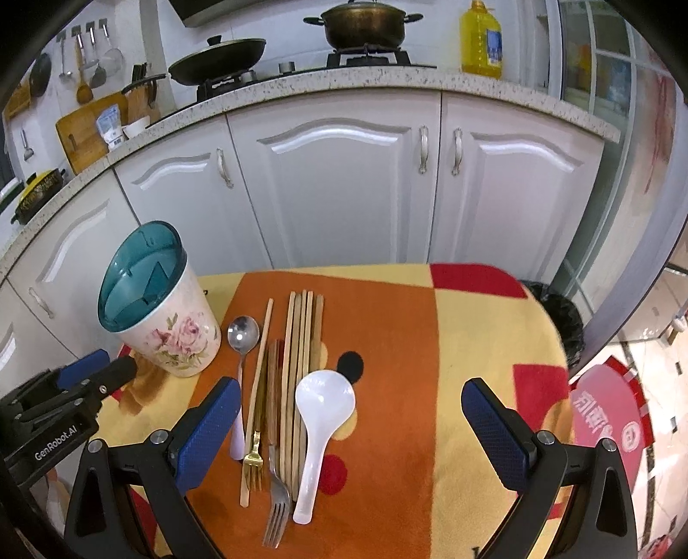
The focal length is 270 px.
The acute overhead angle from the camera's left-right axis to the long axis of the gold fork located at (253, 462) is 88°.
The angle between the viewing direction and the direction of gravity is 46°.
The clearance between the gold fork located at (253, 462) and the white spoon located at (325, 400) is 3.5 cm.
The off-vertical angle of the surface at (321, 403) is 69°.
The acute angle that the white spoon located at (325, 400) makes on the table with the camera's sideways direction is 88°.
